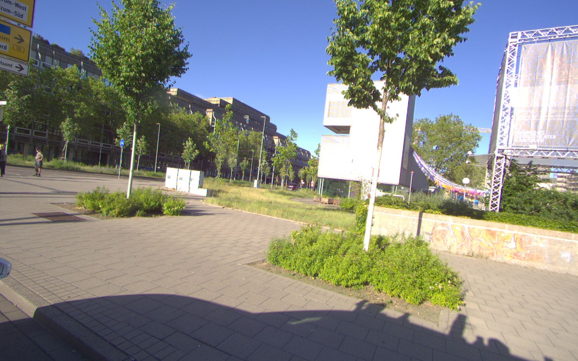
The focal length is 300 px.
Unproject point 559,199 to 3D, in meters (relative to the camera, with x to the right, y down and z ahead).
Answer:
(11.30, 0.44, 12.47)

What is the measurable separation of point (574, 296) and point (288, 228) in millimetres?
6180

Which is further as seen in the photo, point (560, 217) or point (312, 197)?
point (312, 197)

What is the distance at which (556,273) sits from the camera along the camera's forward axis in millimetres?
6855

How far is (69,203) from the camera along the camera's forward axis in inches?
351

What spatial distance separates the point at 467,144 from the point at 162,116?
7153cm

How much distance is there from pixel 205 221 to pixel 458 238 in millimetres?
6815

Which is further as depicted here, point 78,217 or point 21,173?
point 21,173

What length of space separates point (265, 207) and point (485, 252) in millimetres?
7542

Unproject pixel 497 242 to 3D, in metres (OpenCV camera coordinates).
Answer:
(5.18, 1.28, 7.42)

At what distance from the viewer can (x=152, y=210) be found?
8546 millimetres

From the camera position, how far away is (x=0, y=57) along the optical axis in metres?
9.01

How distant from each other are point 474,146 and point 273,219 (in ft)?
231

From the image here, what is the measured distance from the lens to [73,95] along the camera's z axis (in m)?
50.7

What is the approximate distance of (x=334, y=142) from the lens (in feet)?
115

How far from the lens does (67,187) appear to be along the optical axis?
537 inches

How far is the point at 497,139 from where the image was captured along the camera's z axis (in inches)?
525

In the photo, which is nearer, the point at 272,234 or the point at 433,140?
the point at 272,234

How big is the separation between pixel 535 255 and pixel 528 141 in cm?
753

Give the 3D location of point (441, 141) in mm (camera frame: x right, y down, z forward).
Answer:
(33249, -10023, 65168)

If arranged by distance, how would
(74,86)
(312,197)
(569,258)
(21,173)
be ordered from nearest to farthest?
(569,258)
(21,173)
(312,197)
(74,86)

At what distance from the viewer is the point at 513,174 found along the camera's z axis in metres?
14.3

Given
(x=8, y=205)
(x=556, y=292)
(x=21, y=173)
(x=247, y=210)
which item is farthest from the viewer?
(x=21, y=173)
